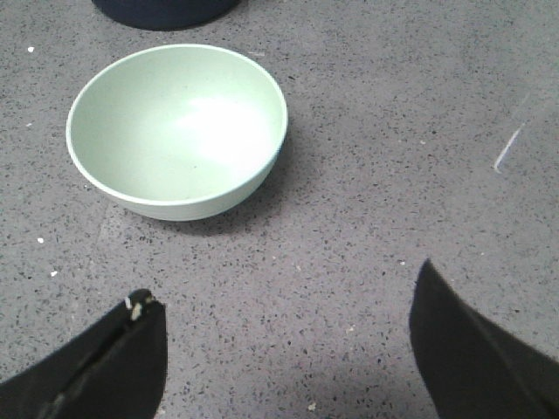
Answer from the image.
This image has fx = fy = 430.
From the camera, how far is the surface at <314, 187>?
0.308 m.

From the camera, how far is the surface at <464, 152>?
0.327 m.

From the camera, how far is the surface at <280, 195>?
0.304 m.

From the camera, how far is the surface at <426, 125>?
0.342 m.

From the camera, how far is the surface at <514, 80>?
0.372 m.

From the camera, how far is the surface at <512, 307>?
0.262 m.

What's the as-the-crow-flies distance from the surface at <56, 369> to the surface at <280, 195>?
0.233 m.

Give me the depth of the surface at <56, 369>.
0.077 m.

